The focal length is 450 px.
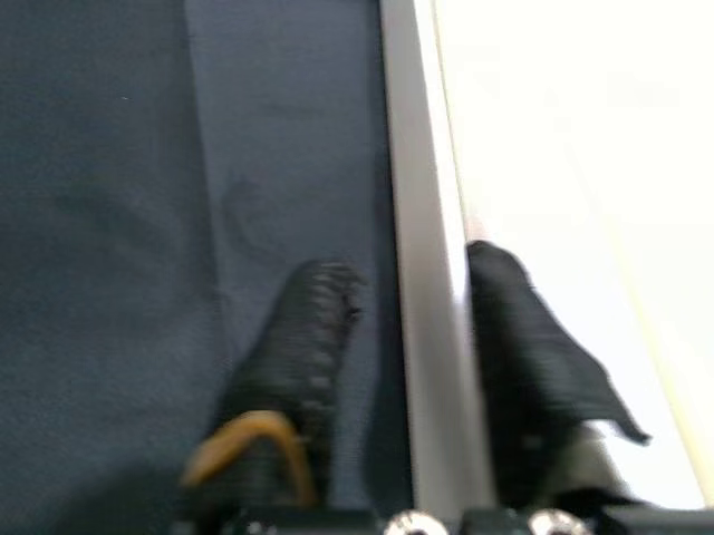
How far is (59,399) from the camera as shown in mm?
111

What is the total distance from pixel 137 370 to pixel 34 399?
0.077ft

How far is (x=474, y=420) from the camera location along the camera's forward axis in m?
0.07

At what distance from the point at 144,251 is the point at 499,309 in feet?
0.33

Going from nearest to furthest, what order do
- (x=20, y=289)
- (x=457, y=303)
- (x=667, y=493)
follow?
(x=667, y=493), (x=457, y=303), (x=20, y=289)

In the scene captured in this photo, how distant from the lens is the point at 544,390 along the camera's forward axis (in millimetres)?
61

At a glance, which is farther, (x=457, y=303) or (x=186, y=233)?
(x=186, y=233)

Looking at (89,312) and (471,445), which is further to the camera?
(89,312)

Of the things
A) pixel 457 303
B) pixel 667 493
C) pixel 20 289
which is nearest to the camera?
pixel 667 493

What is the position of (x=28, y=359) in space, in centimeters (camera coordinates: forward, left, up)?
(11.3, 8.2, -2.5)

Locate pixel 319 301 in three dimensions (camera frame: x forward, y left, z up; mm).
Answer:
(81, 7, -7)

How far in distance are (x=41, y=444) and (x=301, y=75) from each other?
0.444 feet

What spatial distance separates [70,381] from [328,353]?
8.2 centimetres

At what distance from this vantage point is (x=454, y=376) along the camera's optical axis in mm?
80

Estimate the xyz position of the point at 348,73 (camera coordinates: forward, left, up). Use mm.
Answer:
(167, 3, 69)

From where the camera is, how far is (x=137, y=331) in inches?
4.76

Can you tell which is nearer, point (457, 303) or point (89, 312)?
point (457, 303)

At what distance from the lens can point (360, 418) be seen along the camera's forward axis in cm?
11.6

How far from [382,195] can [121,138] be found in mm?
84

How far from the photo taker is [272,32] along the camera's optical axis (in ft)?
0.55

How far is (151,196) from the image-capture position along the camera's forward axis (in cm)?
13.6

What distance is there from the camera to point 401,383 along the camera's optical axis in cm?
12.2

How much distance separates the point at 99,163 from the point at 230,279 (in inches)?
2.12
